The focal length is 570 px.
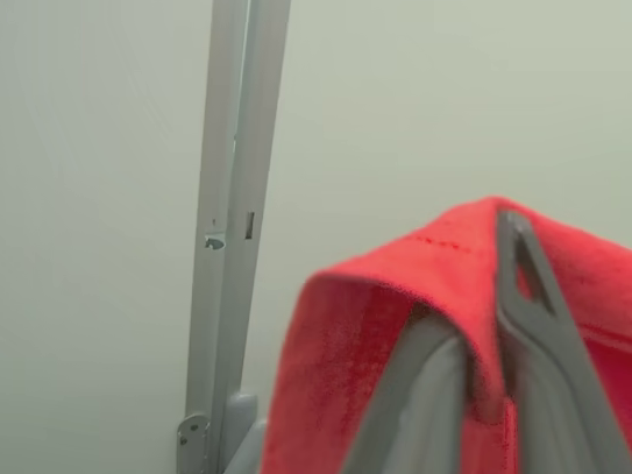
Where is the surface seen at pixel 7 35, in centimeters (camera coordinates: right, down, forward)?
(-24.3, -16.4, 51.9)

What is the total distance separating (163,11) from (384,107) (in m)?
0.257

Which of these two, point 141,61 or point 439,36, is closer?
point 141,61

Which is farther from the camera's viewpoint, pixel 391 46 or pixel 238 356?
pixel 238 356

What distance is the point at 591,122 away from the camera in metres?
0.825

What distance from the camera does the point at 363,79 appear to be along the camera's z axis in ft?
2.148

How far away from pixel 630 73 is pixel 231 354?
28.31 inches

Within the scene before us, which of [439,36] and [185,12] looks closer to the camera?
[185,12]

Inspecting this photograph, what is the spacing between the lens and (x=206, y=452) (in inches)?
32.31

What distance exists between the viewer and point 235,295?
72.8 centimetres

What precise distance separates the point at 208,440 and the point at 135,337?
8.09 inches

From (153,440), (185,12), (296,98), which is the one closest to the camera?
(185,12)

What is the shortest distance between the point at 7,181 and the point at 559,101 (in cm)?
66.6

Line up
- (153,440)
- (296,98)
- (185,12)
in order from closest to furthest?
(185,12)
(296,98)
(153,440)

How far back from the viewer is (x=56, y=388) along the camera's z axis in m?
0.683

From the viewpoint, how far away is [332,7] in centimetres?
60.3

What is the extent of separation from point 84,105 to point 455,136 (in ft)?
1.383

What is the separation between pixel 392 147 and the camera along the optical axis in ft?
2.334

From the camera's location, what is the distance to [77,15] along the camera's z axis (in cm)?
52.8

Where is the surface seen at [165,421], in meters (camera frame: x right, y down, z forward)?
(-0.173, 0.220, 0.765)

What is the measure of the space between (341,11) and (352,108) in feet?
0.362

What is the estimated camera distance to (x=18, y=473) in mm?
714

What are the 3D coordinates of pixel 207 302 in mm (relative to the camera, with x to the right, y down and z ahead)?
(-118, 74, 711)
